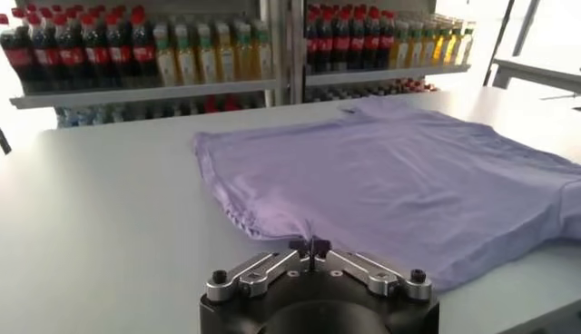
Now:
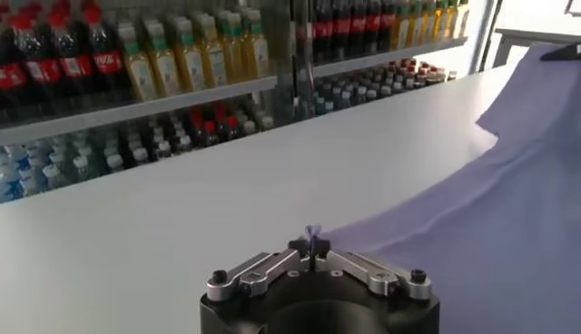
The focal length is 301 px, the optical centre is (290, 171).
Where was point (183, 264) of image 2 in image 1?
[130, 168]
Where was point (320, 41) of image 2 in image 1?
[321, 54]
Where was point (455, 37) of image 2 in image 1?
[457, 64]
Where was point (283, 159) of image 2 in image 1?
[226, 128]
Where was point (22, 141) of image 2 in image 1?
[76, 105]
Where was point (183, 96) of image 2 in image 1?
[199, 86]
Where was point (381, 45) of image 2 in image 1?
[379, 64]
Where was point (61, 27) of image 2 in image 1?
[114, 25]
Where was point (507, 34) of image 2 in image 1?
[504, 66]
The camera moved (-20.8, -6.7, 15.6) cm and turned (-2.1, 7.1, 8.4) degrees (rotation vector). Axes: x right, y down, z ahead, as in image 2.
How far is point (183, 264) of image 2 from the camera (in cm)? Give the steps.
Match in image 1: (130, 168)
Lens distortion: small
Corrected for the turn = (130, 168) rotated by (2.1, -7.1, -8.4) degrees = (79, 184)
Shift in x = 79 - 183 = -104 px
Pixels from centre = 79 - 290 = -211 px
Depth = (focal length · move right - pixels from centre · move ahead) / shift = (301 · (-20.8) - (-211) · 15.6) / (-104) = (-6260.8 - (-3291.6)) / (-104) = -2969.2 / (-104) = 28.5 cm
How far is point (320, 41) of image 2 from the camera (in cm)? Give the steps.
Match in image 1: (321, 54)
Lens distortion: small
Corrected for the turn = (321, 54) rotated by (2.1, -7.1, -8.4) degrees = (265, 41)
Shift in x = 265 - 320 = -55 px
Pixels from centre = 265 - 290 = -25 px
Depth = (focal length · move right - pixels from centre · move ahead) / shift = (301 · (-20.8) - (-25) · 15.6) / (-55) = (-6260.8 - (-390)) / (-55) = -5870.8 / (-55) = 106.7 cm
